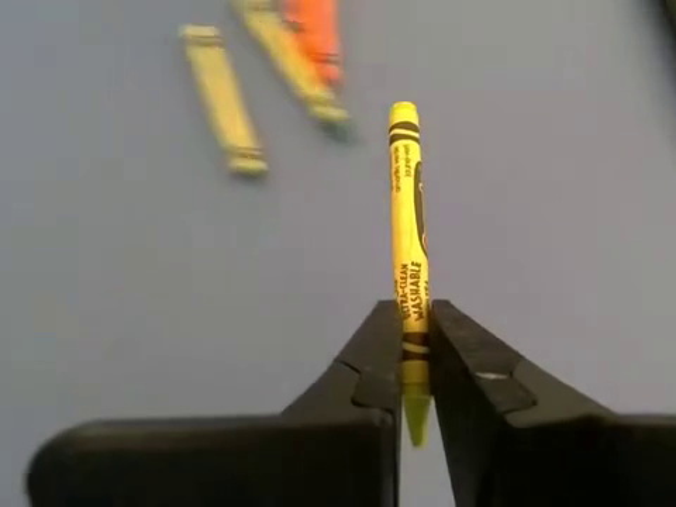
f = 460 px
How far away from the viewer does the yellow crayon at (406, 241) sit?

108 mm

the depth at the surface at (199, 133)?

213 mm

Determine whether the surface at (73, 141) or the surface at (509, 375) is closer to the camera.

the surface at (509, 375)

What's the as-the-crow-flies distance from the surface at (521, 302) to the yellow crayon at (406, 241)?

149 mm

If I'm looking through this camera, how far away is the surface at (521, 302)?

230 mm

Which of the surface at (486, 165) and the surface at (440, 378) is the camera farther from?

the surface at (486, 165)

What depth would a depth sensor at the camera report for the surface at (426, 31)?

267 mm

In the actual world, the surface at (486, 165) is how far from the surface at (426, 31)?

89 mm

